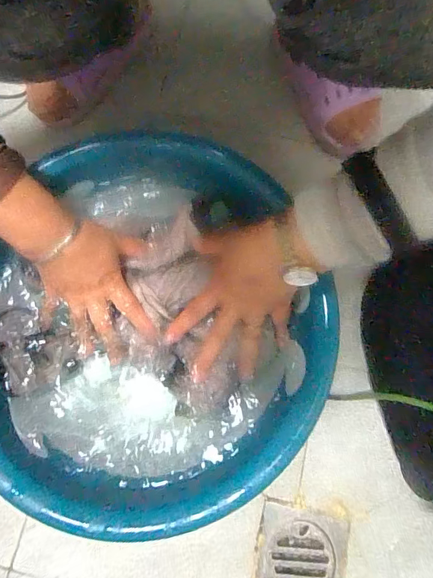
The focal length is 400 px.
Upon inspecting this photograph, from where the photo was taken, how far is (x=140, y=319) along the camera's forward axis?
0.439 m

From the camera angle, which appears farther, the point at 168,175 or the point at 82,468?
the point at 168,175

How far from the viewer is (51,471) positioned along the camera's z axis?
384mm

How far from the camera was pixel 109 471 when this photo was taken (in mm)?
394

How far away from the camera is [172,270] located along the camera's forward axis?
44.3 centimetres

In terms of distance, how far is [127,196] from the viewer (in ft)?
1.485

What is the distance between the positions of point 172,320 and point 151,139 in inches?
8.19

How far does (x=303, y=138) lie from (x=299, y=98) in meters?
0.056

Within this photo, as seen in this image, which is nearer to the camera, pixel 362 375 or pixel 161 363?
pixel 161 363

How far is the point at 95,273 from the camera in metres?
0.405

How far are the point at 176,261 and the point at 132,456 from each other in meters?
0.200

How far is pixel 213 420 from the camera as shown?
412 millimetres

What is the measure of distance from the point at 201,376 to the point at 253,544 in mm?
213

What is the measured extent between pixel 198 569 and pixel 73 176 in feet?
1.517

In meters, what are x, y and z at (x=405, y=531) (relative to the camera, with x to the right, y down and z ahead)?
(0.207, 0.265, 0.479)

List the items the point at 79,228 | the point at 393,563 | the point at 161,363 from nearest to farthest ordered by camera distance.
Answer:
the point at 79,228, the point at 161,363, the point at 393,563

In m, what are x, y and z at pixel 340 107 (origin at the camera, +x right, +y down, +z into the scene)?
(0.166, -0.247, 0.521)

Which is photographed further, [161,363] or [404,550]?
[404,550]

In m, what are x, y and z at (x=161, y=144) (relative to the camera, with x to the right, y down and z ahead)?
(-0.064, -0.168, 0.444)

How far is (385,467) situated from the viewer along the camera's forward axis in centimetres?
48.9

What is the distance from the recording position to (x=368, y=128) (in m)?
0.523

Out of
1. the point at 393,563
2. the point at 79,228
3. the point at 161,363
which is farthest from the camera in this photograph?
the point at 393,563

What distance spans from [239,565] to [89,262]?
1.222ft
